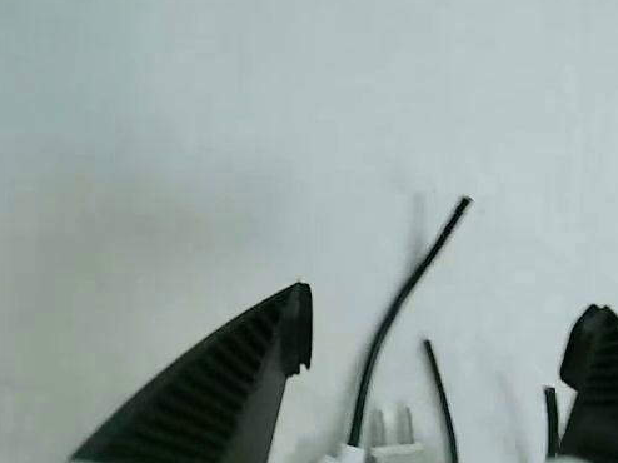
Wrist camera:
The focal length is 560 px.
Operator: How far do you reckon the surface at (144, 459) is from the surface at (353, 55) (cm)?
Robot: 26.8 centimeters
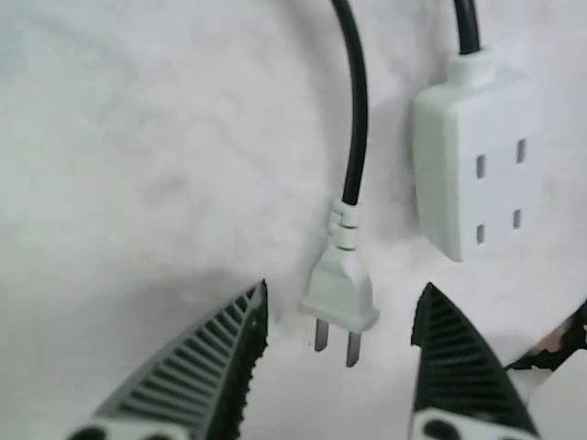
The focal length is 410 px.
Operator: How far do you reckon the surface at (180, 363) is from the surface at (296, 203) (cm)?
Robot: 5.6 centimeters
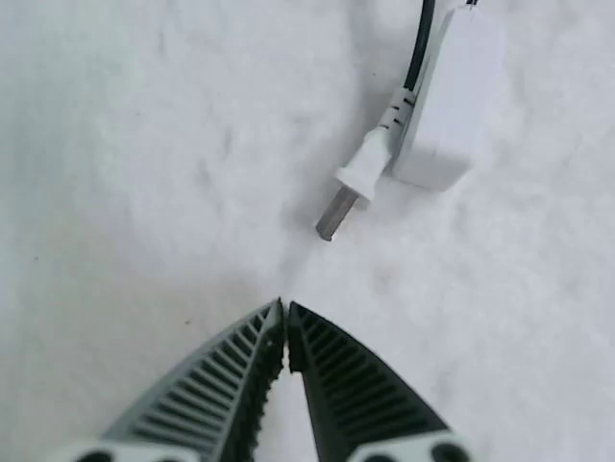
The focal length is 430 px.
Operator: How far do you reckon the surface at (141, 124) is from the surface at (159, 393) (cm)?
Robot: 10.1 centimeters
